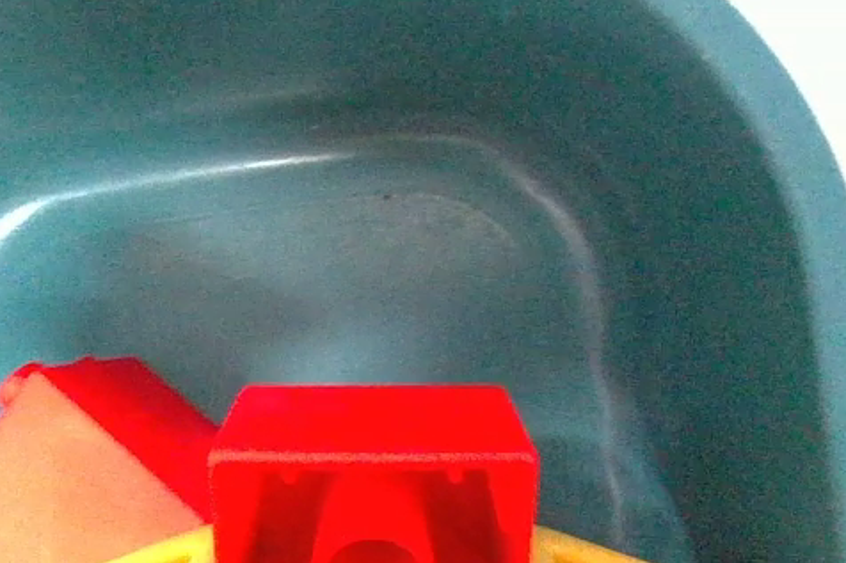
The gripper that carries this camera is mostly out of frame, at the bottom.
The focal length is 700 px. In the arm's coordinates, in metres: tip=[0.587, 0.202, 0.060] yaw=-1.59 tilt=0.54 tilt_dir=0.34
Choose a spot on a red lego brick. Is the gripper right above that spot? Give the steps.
Red lego brick: at (374, 547)
Going straight down, the gripper lands at: (374, 561)
Offset right in the image ≈ 0.004 m
Offset up in the image ≈ 0.008 m
Image right, in the arm's axes = (cos(yaw), sin(yaw)) = (cos(-1.59), sin(-1.59)) = (-0.019, -1.000)
Image up, in the arm's axes = (-sin(yaw), cos(yaw)) = (1.000, -0.019)
Move = offset right · image right + offset up · image up = 0.004 · (-0.019, -1.000) + 0.008 · (1.000, -0.019) = (0.008, -0.004) m
Goal = tip + move = (0.587, 0.202) + (0.008, -0.004) = (0.595, 0.198) m
Distance to move = √(0.008² + (-0.004)²) = 0.009 m
Lined up (within 0.02 m)? 0.009 < 0.02, so yes
